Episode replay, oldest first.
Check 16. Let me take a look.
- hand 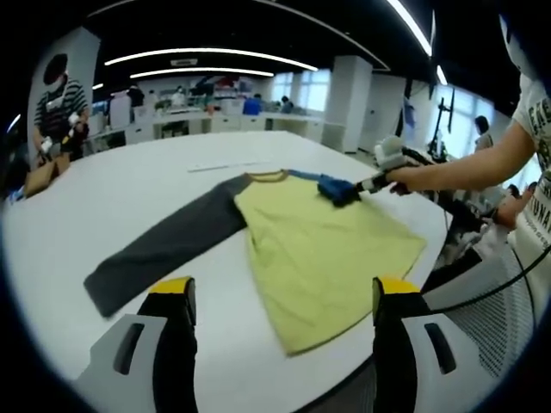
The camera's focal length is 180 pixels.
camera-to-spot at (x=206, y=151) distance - 67.5cm
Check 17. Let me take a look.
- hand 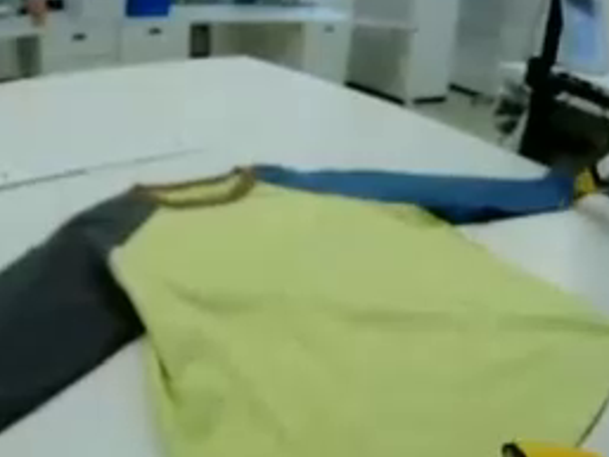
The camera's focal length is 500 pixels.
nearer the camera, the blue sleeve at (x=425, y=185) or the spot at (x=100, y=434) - the spot at (x=100, y=434)
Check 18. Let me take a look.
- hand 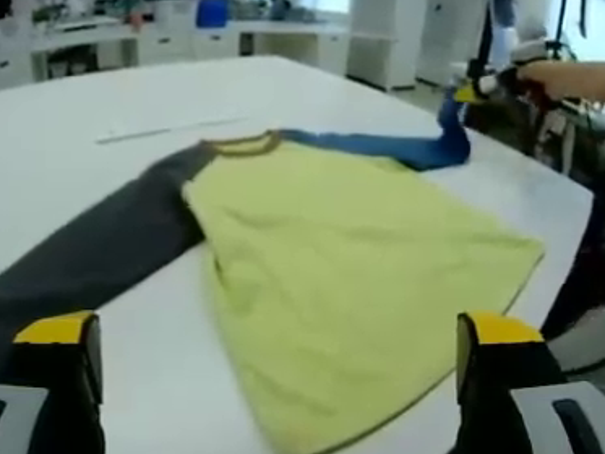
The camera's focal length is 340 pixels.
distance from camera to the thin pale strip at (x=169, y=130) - 53.4cm
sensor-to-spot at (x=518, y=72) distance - 39.7cm
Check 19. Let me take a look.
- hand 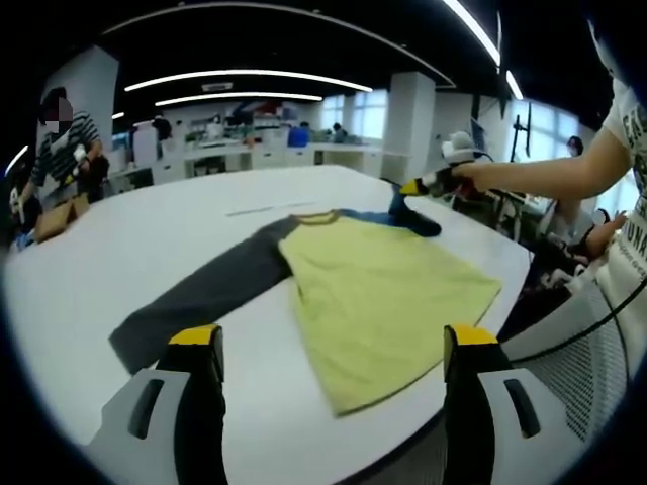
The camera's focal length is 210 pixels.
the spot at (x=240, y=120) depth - 474.6cm
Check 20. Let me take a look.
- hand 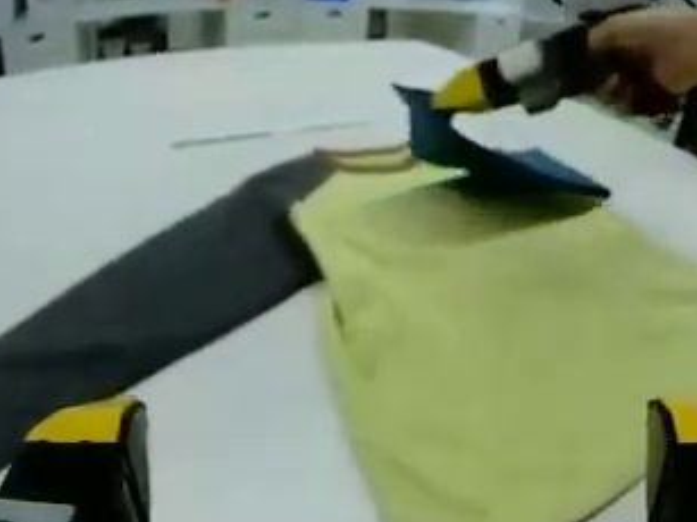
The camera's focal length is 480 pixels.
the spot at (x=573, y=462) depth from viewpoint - 21.5cm
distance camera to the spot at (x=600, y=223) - 42.5cm
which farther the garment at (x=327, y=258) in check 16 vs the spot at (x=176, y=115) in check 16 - the spot at (x=176, y=115) in check 16
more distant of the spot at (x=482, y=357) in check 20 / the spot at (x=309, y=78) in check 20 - the spot at (x=309, y=78) in check 20
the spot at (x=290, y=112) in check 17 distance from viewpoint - 82.4cm
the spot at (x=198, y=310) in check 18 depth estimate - 25.6cm
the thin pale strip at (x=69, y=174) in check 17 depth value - 52.9cm
